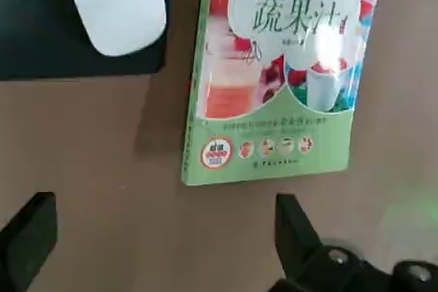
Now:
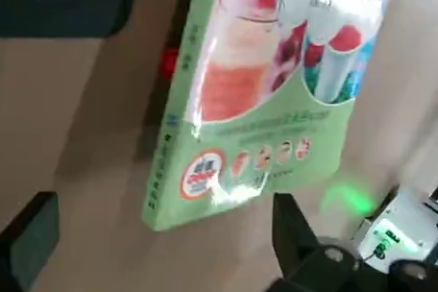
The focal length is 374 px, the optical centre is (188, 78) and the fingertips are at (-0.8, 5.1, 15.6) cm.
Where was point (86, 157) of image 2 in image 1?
[150, 143]
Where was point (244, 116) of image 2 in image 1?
[241, 117]
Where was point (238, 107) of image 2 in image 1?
[235, 111]
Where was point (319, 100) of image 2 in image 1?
[312, 109]
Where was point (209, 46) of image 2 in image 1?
[207, 75]
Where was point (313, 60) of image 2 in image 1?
[298, 81]
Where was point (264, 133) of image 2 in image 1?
[264, 130]
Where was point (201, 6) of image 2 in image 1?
[198, 54]
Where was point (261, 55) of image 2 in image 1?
[246, 78]
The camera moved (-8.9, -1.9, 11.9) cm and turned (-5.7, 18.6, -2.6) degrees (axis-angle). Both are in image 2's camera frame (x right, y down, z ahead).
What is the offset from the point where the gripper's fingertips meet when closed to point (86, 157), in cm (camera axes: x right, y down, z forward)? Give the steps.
In image 1: (150, 143)
Lens distortion: small
With the camera's turn undone = (150, 143) rotated by (5.7, -18.6, 2.6) degrees = (17, 104)
Disparity in x = 17 − 86 = -69 px
Pixels from centre = 17 − 188 = -171 px
Depth = (focal length × move right − pixels from centre × move ahead) / disparity = (374 × (-8.9) − (-171) × 11.9) / (-69) = (-3328.6 − (-2034.9)) / (-69) = -1293.7 / (-69) = 18.7 cm
Right of the camera = (x − centre x) × depth / focal length = (86 − 188) × 18.7 / 374 = -5.1 cm
Down from the camera = (y − centre y) × depth / focal length = (157 − 78) × 18.7 / 374 = 3.9 cm
From the fingertips = (right, down, depth) − fingertips = (-5.1, 3.9, 18.7) − (-0.8, 5.1, 15.6) = (-4.3, -1.2, 3.1) cm
Between the fingers? no
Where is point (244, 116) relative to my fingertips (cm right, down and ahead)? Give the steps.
In image 1: (241, 117)
Lens distortion: small
With the camera's turn undone = (241, 117) rotated by (5.7, -18.6, 2.6) degrees = (117, 79)
Disparity in x = 117 − 244 = -127 px
Pixels from centre = 117 − 188 = -71 px
Depth = (focal length × move right − pixels from centre × move ahead) / disparity = (374 × (-8.9) − (-71) × 11.9) / (-127) = (-3328.6 − (-844.9)) / (-127) = -2483.7 / (-127) = 19.6 cm
Right of the camera = (x − centre x) × depth / focal length = (244 − 188) × 19.6 / 374 = 2.9 cm
Down from the camera = (y − centre y) × depth / focal length = (116 − 78) × 19.6 / 374 = 2.0 cm
From the fingertips = (right, down, depth) − fingertips = (2.9, 2.0, 19.6) − (-0.8, 5.1, 15.6) = (3.7, -3.1, 4.0) cm
Between the fingers? no
